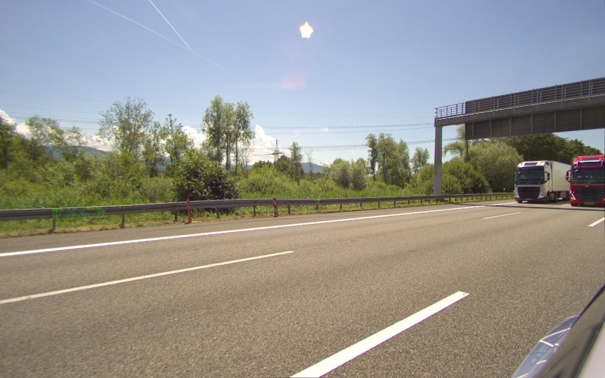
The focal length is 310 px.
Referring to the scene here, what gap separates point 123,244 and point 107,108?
1181 inches

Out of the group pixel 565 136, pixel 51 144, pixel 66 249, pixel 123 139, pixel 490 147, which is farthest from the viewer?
pixel 565 136

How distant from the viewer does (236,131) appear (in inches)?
1612

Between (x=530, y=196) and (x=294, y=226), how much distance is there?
28.0 meters

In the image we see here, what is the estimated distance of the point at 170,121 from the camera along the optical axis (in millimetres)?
32849

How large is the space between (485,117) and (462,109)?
1958mm

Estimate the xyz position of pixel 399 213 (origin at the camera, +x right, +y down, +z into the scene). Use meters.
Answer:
(5.31, 1.44, 16.45)

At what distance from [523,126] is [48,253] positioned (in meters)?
31.5

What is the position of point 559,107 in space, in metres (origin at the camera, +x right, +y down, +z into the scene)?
(19.82, -5.66, 23.77)

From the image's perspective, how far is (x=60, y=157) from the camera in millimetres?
37609

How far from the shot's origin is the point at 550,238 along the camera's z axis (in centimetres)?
866

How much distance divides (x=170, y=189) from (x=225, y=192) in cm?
277

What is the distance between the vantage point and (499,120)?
27.4 meters

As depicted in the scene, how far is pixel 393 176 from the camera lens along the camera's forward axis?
3047 inches

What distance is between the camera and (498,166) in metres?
51.8

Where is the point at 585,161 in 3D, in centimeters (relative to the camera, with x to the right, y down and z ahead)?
(2249, -181, 2453)

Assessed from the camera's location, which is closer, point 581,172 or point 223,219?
point 223,219

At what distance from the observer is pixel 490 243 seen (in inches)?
313

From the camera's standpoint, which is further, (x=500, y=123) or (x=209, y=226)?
(x=500, y=123)

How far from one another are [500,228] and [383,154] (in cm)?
6623

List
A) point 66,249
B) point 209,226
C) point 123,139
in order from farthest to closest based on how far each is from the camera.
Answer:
point 123,139
point 209,226
point 66,249

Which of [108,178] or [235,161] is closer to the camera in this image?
[108,178]

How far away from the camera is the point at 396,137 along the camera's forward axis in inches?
2821
